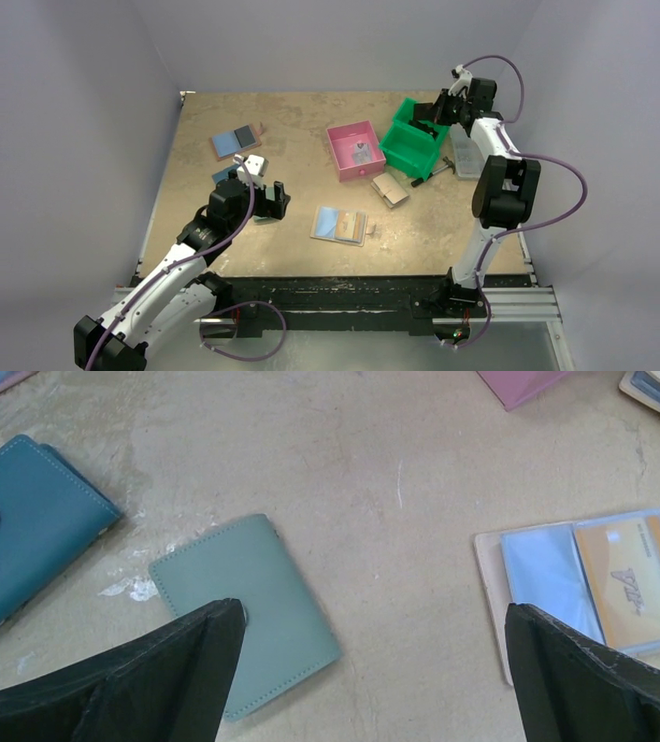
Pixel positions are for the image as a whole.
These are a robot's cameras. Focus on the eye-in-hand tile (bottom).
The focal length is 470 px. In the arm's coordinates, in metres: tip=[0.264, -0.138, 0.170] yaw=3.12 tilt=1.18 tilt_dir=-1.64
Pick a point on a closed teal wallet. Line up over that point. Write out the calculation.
Closed teal wallet: pixel (10, 538)
Where the gripper would land: (350, 653)
Gap right in the image ~ -0.199 m
Gap up in the image ~ 0.058 m
Image right, in the arm's axes = (cos(yaw), sin(yaw)) = (cos(3.12), sin(3.12)) = (-1.000, 0.022)
Image up, in the arm's axes = (-sin(yaw), cos(yaw)) = (-0.022, -1.000)
Move = gap right * image right + gap up * image up = -0.199 * (-1.000, 0.022) + 0.058 * (-0.022, -1.000) = (0.198, -0.062) m
Goal = tip + move = (0.264, -0.138) + (0.198, -0.062) = (0.462, -0.200) m
Distance to move = sqrt(0.198**2 + (-0.062)**2) = 0.207 m
Lined up to begin with (within 0.02 m)? 0.207 >= 0.02, so no
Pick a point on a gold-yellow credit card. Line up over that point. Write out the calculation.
Gold-yellow credit card: pixel (636, 579)
Where the gripper would land: (350, 653)
Gap right in the image ~ 0.196 m
Gap up in the image ~ 0.052 m
Image right, in the arm's axes = (cos(yaw), sin(yaw)) = (cos(3.12), sin(3.12)) = (-1.000, 0.022)
Image up, in the arm's axes = (-sin(yaw), cos(yaw)) = (-0.022, -1.000)
Move = gap right * image right + gap up * image up = 0.196 * (-1.000, 0.022) + 0.052 * (-0.022, -1.000) = (-0.197, -0.048) m
Goal = tip + move = (0.264, -0.138) + (-0.197, -0.048) = (0.067, -0.186) m
Distance to move = sqrt((-0.197)**2 + (-0.048)**2) = 0.203 m
Lined up to begin with (within 0.02 m)? 0.203 >= 0.02, so no
